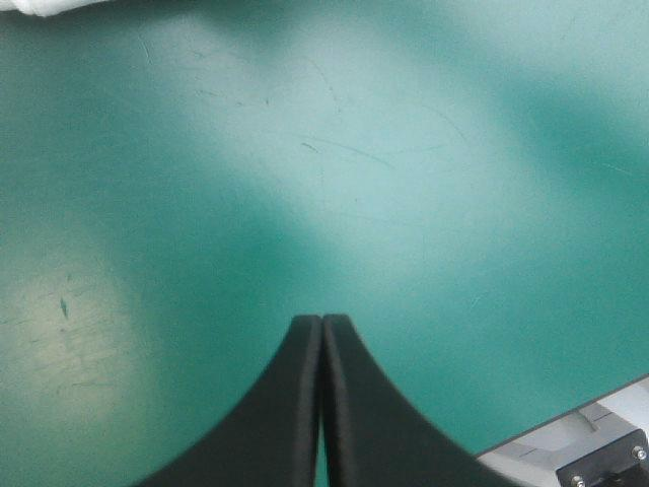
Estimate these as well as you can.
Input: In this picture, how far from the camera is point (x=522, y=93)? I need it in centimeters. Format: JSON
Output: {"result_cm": 27}
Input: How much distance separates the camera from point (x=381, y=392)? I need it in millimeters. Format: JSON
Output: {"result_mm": 83}
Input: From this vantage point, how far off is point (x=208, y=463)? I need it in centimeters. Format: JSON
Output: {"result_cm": 6}
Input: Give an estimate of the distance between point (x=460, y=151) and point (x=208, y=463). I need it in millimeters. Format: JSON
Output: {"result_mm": 233}
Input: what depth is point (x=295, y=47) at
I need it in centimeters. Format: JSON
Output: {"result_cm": 26}
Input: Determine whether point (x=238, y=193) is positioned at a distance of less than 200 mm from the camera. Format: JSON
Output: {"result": false}
